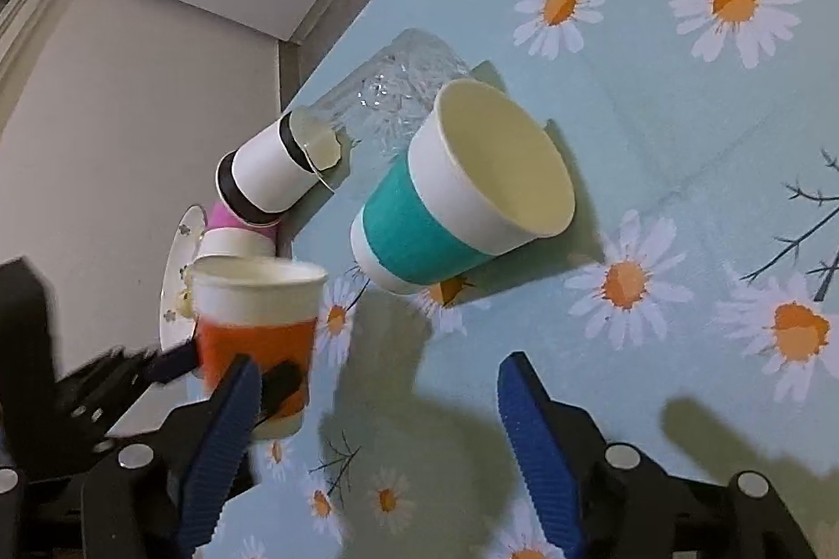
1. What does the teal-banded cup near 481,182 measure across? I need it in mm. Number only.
63
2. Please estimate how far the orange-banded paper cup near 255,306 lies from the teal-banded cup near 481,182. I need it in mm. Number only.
123
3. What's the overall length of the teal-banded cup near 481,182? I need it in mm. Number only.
98
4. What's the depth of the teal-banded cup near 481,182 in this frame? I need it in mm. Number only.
170
